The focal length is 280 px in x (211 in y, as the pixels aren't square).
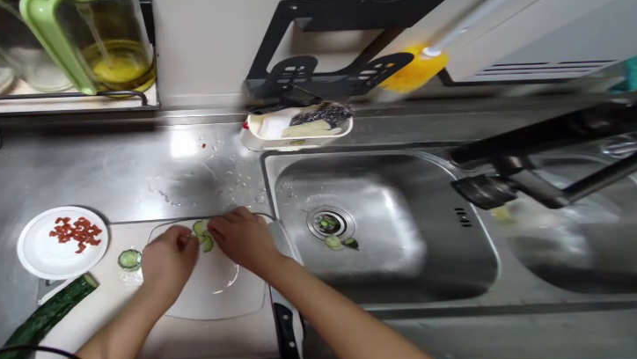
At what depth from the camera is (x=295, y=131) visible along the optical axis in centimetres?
52.8

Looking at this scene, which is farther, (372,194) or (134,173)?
(372,194)

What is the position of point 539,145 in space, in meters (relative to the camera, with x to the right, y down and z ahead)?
(0.313, -0.080, 0.652)

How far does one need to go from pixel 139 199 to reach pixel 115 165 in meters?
0.099

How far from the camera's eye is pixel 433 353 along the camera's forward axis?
0.583m

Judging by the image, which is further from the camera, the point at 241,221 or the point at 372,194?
the point at 372,194

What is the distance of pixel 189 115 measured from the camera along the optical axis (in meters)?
0.493

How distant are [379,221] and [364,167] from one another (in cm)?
17.1

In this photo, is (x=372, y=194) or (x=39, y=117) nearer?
(x=39, y=117)

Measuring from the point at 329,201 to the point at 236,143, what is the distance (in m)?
0.347

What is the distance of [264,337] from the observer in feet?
1.517

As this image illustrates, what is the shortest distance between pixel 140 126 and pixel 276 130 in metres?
0.260

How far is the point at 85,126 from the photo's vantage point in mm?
420

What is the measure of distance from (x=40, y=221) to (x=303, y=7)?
54.8 cm

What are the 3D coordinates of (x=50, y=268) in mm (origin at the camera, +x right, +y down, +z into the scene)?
(-383, 196, 326)

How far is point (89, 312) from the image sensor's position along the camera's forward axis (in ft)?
1.236

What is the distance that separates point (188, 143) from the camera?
0.504m

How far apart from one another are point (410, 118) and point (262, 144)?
324 millimetres

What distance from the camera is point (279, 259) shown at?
39.7 cm

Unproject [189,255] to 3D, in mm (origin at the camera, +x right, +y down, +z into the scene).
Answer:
(-172, 151, 390)

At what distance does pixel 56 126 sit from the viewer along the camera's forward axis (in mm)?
398
